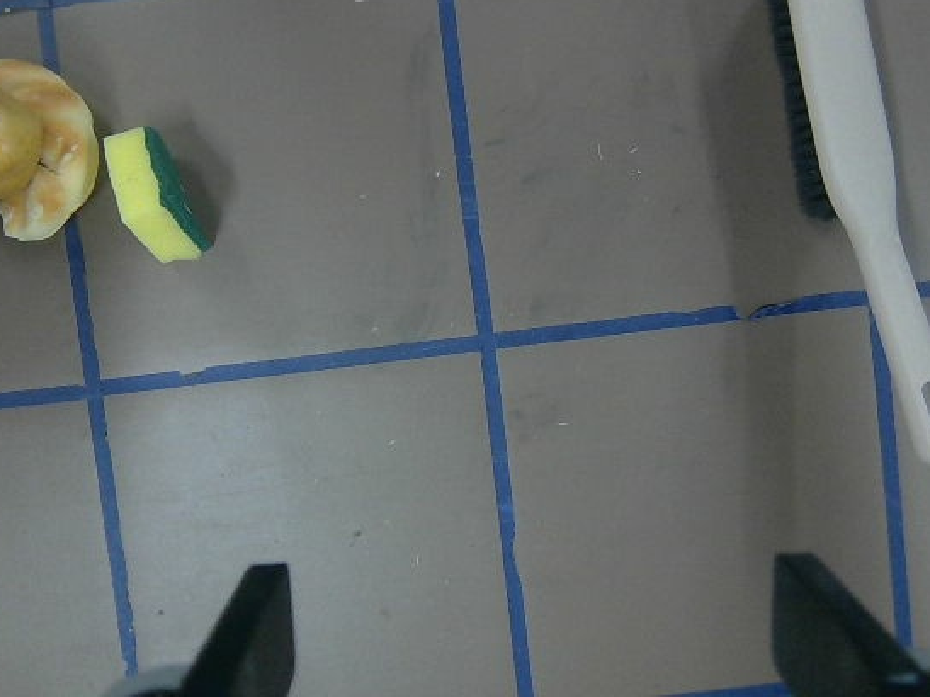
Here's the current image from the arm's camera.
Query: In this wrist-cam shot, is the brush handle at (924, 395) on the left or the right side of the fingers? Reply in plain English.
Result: Measured against the claw, the brush handle at (924, 395) lies right.
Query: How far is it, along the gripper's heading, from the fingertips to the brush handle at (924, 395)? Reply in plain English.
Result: In the gripper's forward direction, the gap from the tips to the brush handle at (924, 395) measures 25.0 cm.
